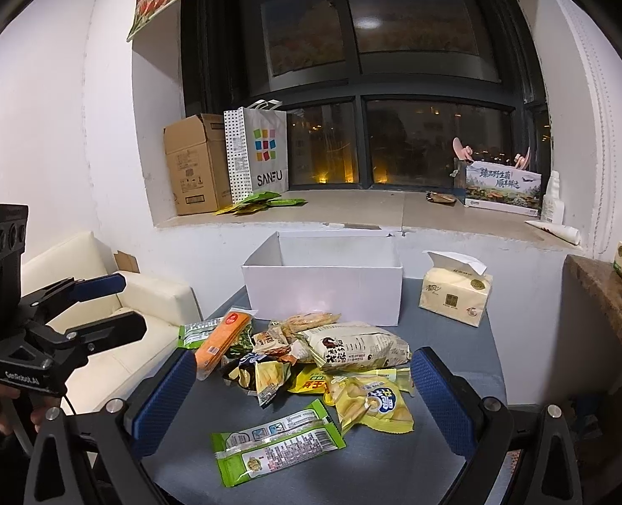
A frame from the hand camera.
the spot at pixel <345, 128> camera depth:
1049 mm
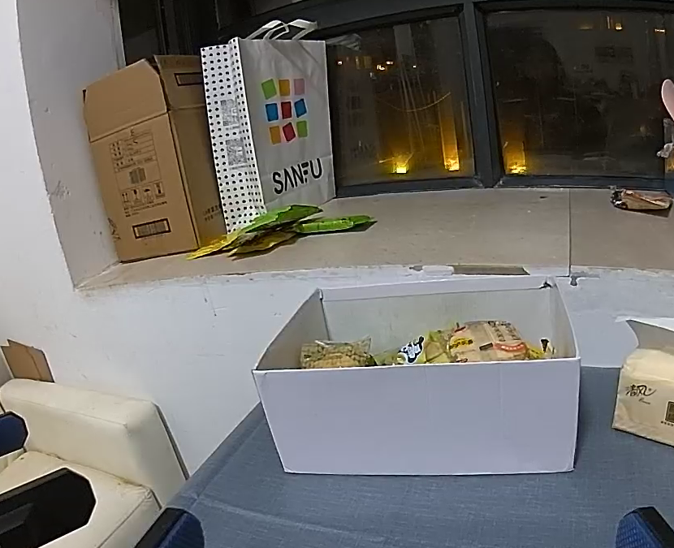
the spot at pixel <379, 455> camera depth:
433 mm
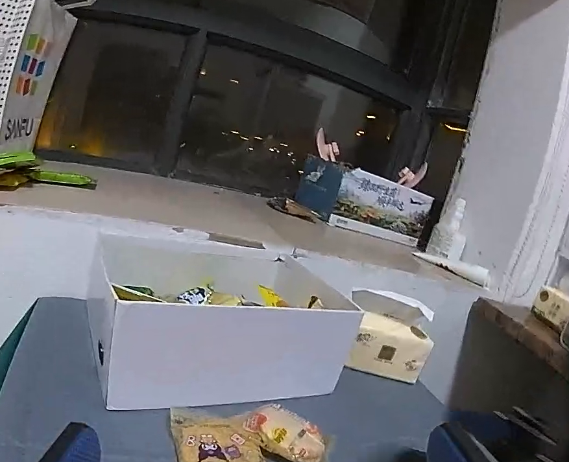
the spot at pixel <90, 115> camera depth:
967 mm
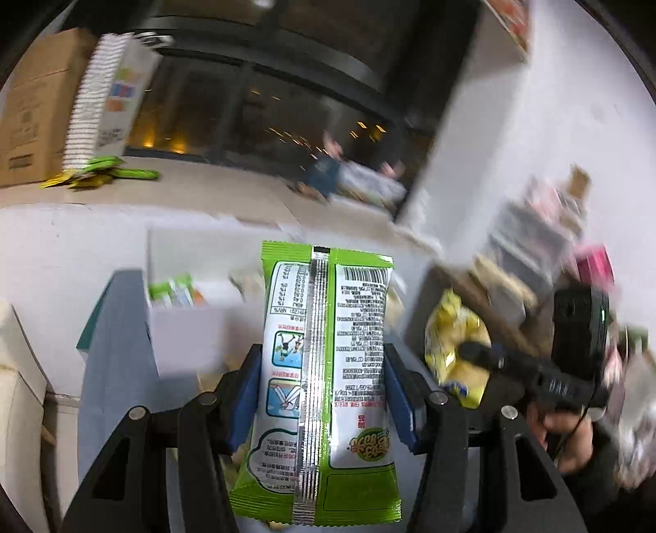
the spot at pixel <246, 327> camera depth:
297 mm
